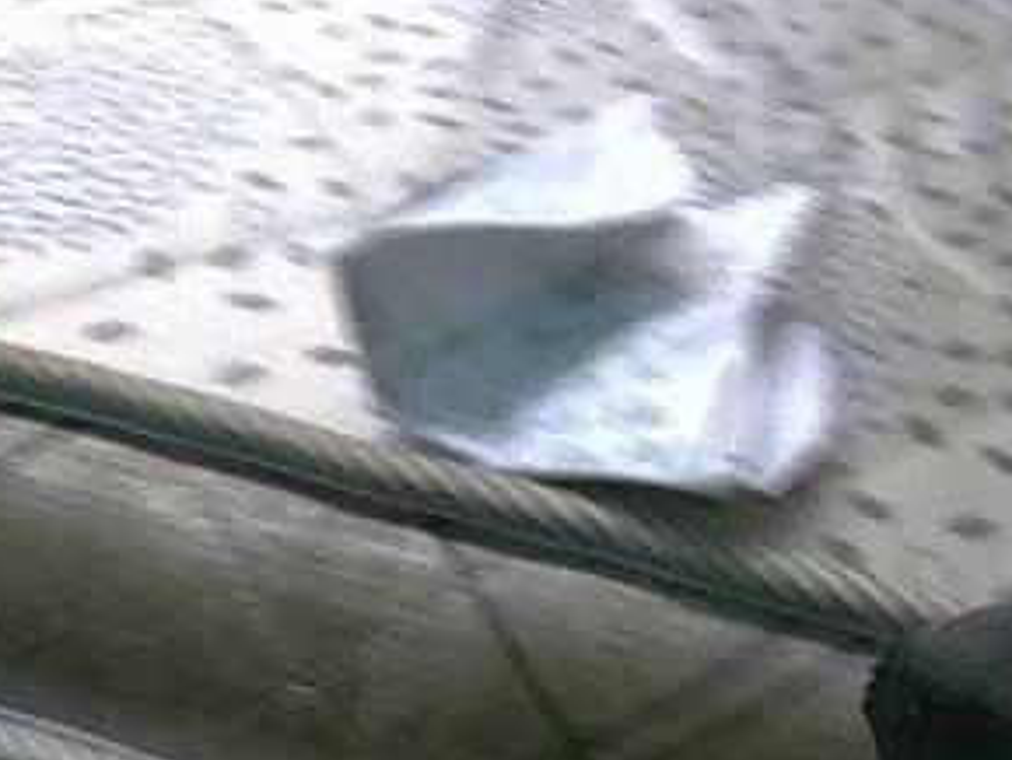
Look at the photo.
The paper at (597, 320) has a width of 0.077 metres.
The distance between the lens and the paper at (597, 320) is 0.247 metres.
